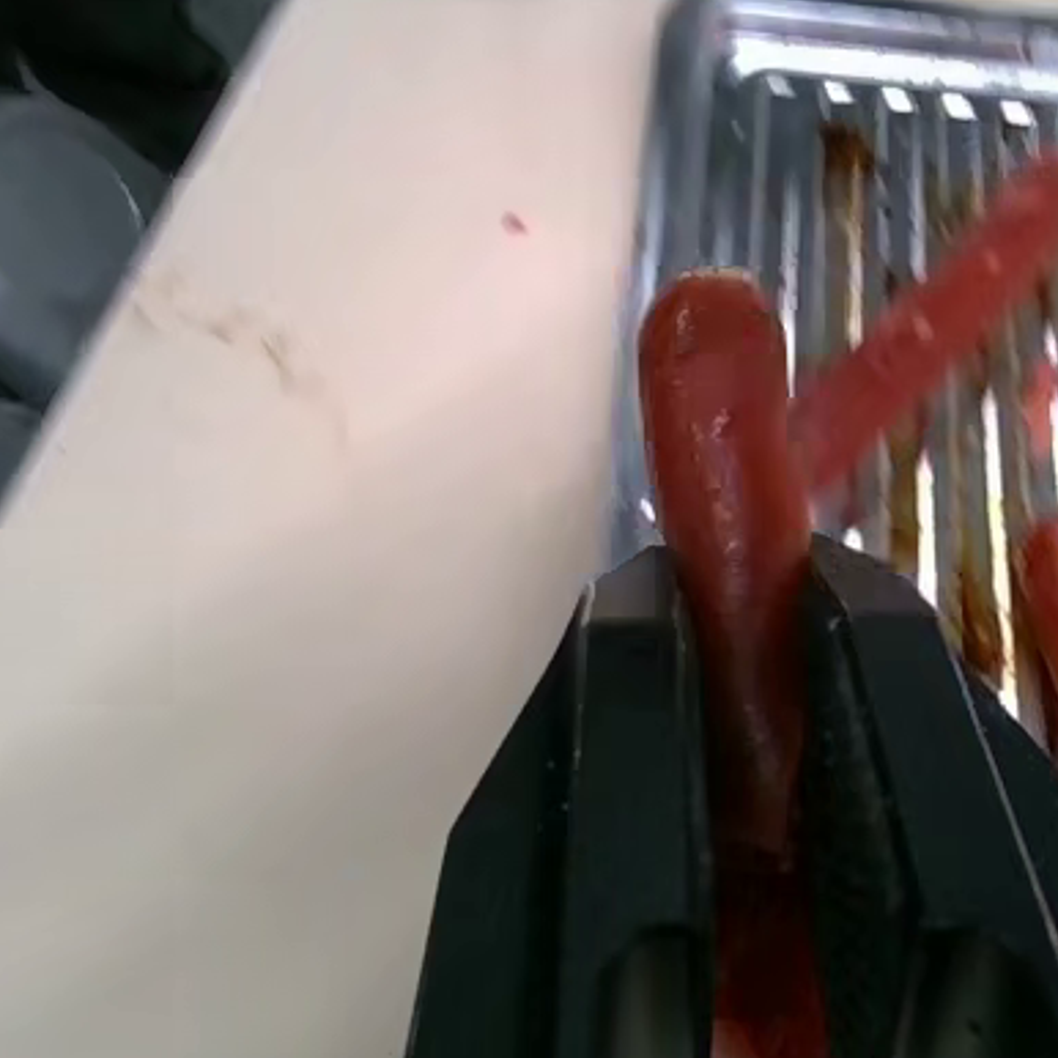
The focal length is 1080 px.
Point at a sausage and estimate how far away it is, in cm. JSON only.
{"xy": [933, 327], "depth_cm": 18.7}
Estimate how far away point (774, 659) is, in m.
0.082
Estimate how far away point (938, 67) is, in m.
0.227
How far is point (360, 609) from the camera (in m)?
0.173
